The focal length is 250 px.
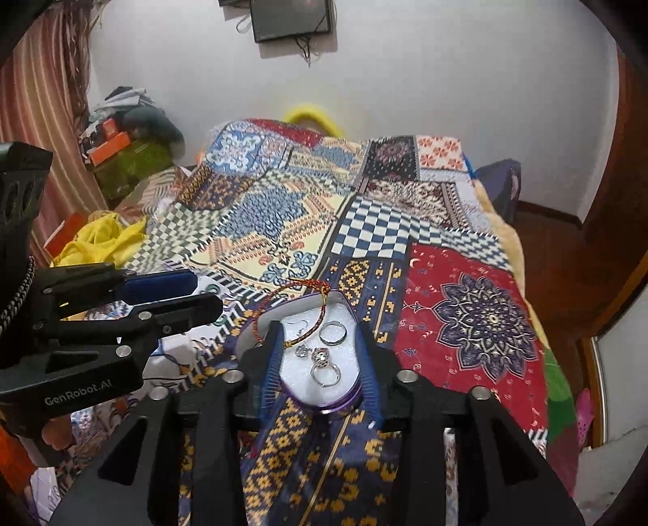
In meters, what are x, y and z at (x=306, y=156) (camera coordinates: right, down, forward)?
(-0.020, -0.256, 0.538)

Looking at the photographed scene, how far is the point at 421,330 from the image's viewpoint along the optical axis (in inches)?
7.73

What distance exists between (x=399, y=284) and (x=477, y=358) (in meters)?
0.105

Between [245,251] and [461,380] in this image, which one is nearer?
[461,380]

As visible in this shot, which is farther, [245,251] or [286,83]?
[286,83]

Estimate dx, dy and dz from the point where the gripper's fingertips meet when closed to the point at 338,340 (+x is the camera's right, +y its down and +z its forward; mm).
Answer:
(17, 19, 56)

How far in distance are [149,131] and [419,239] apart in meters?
1.724

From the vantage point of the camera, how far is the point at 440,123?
105.8 centimetres

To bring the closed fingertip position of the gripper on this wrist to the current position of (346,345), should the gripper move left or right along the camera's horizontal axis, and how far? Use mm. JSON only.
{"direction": "right", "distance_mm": 23}

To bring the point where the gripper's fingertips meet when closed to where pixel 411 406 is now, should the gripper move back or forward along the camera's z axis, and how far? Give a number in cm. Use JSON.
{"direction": "back", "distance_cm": 6.4}

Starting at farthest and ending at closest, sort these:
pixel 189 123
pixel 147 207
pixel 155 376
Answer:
pixel 189 123 → pixel 147 207 → pixel 155 376

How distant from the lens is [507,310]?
19.4 cm

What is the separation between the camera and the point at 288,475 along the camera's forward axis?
127 millimetres

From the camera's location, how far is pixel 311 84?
106.7 cm

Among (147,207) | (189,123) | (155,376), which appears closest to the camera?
(155,376)

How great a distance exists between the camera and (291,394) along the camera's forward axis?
14.7 cm

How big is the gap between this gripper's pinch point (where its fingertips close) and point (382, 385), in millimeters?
58

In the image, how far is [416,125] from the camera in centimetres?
110.6

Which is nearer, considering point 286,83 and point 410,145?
point 410,145

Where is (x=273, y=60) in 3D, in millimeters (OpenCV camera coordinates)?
(-223, -1109, 981)

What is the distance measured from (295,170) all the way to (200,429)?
1.816 ft

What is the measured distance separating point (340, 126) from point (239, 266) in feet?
4.061

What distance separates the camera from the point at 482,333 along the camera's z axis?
17.8 cm

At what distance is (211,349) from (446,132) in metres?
1.439

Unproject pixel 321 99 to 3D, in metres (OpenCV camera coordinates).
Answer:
(0.032, -0.899, 1.123)

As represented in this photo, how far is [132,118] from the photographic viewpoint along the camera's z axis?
1.034 m

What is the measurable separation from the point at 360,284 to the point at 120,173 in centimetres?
164.9
